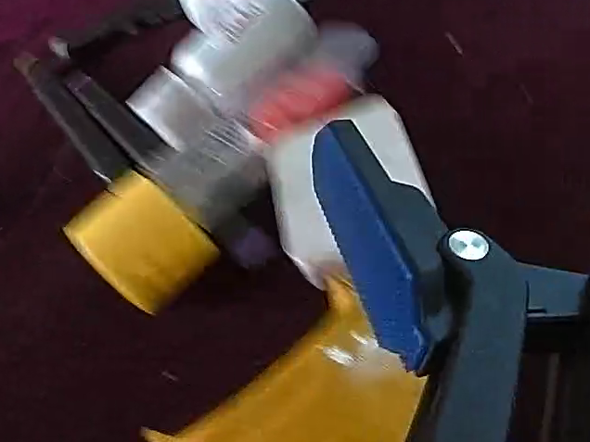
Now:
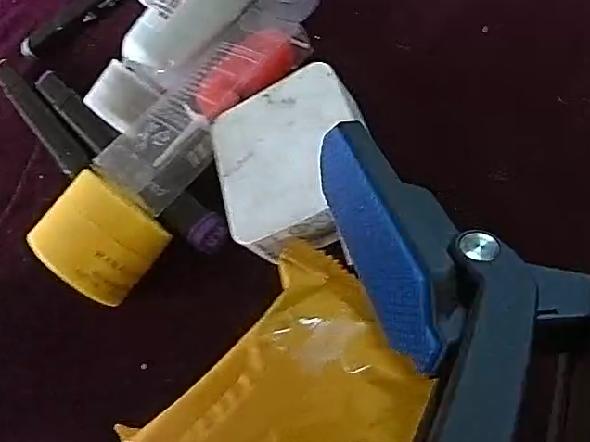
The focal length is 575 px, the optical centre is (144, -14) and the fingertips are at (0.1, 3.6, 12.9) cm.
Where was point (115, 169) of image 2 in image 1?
[172, 179]
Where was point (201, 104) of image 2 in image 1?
[261, 128]
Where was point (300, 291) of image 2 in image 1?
[346, 311]
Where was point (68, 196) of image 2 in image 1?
[118, 201]
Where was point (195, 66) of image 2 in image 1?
[255, 91]
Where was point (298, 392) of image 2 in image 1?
[351, 409]
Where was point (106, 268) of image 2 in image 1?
[153, 275]
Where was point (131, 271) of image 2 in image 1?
[177, 280]
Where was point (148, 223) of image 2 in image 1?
[199, 237]
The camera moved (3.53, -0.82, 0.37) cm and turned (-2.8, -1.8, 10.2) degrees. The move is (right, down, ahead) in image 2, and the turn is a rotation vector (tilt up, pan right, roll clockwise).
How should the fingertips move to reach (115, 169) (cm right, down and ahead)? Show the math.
Same point in image 1: (172, 179)
Lens distortion: small
Without the rotation = (172, 179) rotated by (2.8, 1.8, -10.2) degrees = (220, 139)
Parallax in x = 220 - 115 = 105 px
Pixels from centre = 220 - 144 = 76 px
Depth = (focal length × move right - pixels from centre × move ahead) / parallax = (575 × 3.53 - 76 × 0.37) / 105 = (2029.75 - 28.12) / 105 = 2001.63 / 105 = 19.1 cm
Right of the camera ≈ -1.0 cm
Down from the camera ≈ 6.3 cm
Offset = (right, down, depth) - fingertips = (-1.0, 6.3, 19.1) - (0.1, 3.6, 12.9) = (-1.1, 2.7, 6.2) cm
If I closed now, would that point be between the fingertips? no
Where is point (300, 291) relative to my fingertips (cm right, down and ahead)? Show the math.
Same point in image 1: (346, 311)
Lens distortion: too large to triangulate
Depth by eye ≈ 12.0 cm
Right of the camera ≈ 3.7 cm
Down from the camera ≈ 7.3 cm
Offset = (right, down, depth) - fingertips = (3.7, 7.3, 12.0) - (0.1, 3.6, 12.9) = (3.6, 3.7, -0.9) cm
If I closed now, would that point be between the fingertips? no
